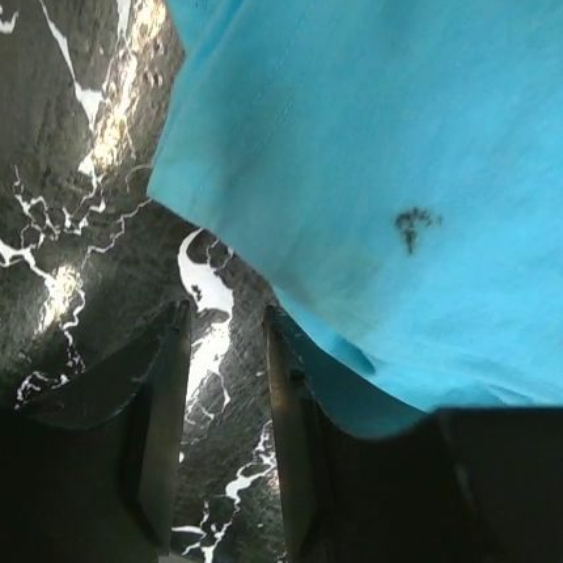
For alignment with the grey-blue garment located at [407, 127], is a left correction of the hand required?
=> No.
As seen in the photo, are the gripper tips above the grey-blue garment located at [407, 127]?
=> No.
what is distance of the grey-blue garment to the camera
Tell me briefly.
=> Roughly 13.1 cm from the viewpoint.
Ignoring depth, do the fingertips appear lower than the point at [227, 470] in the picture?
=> No.
